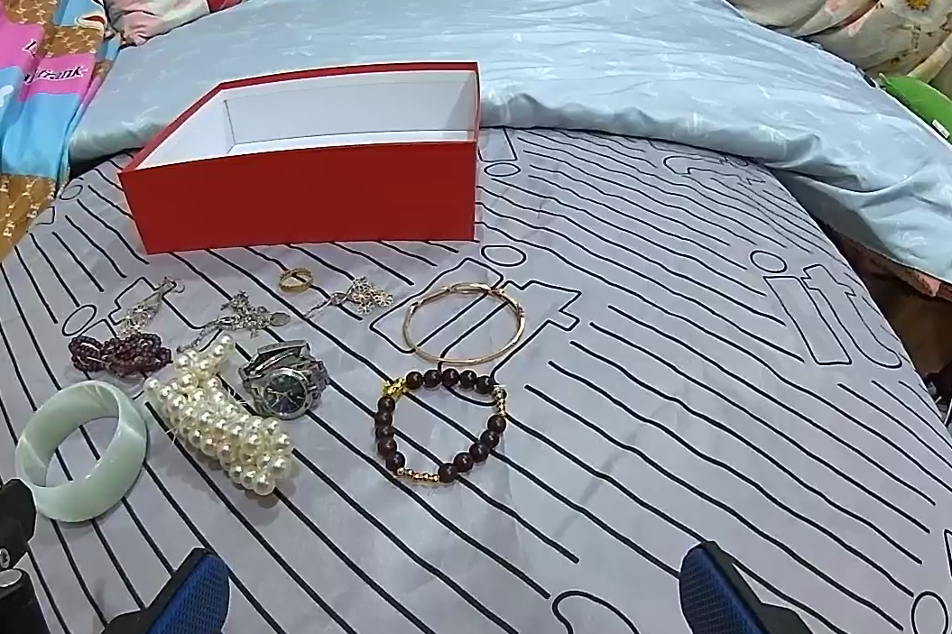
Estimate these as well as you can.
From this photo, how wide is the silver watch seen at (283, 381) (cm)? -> 3.7 cm
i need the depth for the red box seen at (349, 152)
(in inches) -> 11.3 in
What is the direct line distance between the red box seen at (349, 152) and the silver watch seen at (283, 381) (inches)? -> 5.4 in
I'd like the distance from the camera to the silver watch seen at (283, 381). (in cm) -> 24.1 cm
